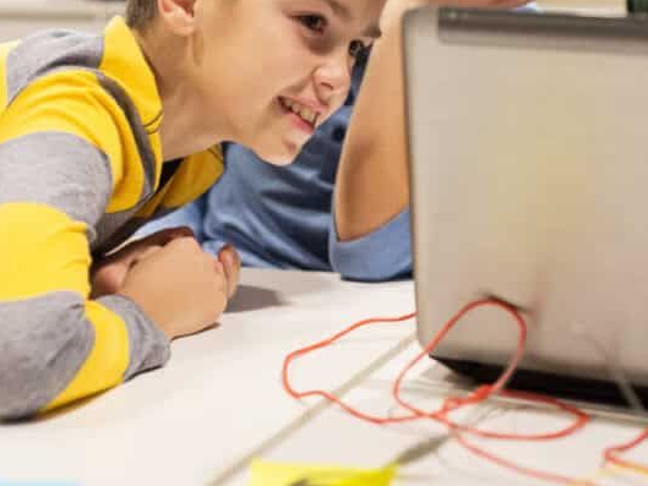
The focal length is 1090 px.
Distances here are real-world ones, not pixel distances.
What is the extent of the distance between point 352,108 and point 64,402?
0.63m

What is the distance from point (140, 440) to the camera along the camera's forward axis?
0.63 meters

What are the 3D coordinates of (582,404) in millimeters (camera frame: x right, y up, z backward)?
(158, -98, -661)

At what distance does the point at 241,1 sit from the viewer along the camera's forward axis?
884 millimetres

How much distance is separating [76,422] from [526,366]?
27 centimetres

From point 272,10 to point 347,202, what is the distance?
0.24 meters

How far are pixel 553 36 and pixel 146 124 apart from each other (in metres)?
0.41

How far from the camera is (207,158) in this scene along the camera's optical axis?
104 cm

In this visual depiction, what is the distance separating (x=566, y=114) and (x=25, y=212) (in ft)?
1.16

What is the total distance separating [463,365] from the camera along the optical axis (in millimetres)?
694

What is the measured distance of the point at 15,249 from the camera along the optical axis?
0.70 m

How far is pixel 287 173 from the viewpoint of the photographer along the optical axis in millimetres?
1255

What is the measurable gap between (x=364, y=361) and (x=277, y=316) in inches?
5.9

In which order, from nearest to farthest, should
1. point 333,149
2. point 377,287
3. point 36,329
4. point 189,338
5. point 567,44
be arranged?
point 567,44, point 36,329, point 189,338, point 377,287, point 333,149

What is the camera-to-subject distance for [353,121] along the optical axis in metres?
1.08

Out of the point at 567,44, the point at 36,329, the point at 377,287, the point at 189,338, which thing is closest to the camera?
the point at 567,44

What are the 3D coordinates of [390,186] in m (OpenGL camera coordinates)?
(0.06, 0.05, -1.05)

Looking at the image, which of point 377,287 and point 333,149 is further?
point 333,149

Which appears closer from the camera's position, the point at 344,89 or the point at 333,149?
the point at 344,89

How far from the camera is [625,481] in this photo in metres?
0.56

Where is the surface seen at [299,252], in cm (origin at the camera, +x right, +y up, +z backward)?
(-3, -1, -121)

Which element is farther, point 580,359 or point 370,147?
point 370,147

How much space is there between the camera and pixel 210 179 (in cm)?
106
